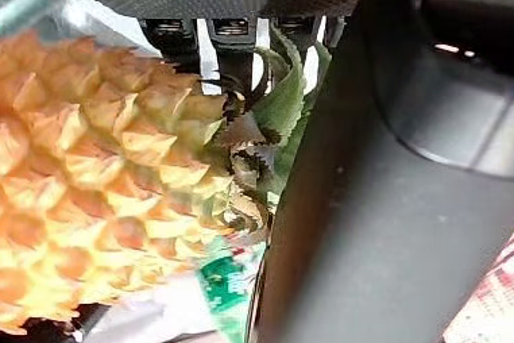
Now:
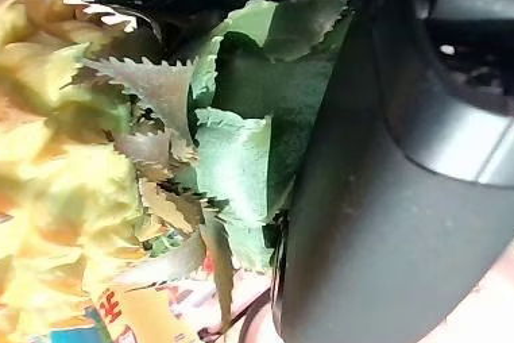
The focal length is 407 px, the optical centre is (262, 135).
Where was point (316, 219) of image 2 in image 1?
on the gripper
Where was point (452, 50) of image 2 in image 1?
on the gripper
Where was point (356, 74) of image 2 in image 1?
on the gripper
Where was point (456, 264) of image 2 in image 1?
on the gripper
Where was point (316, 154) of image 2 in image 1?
on the gripper
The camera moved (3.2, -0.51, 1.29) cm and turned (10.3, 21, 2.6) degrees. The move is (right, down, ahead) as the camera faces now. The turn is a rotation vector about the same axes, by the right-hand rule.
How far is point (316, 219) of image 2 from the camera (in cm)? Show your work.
Same point in image 1: it moves with the camera, so can't triangulate
Depth ≈ 7.3 cm
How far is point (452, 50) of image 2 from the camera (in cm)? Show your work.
Same point in image 1: it moves with the camera, so can't triangulate
Depth ≈ 5.9 cm
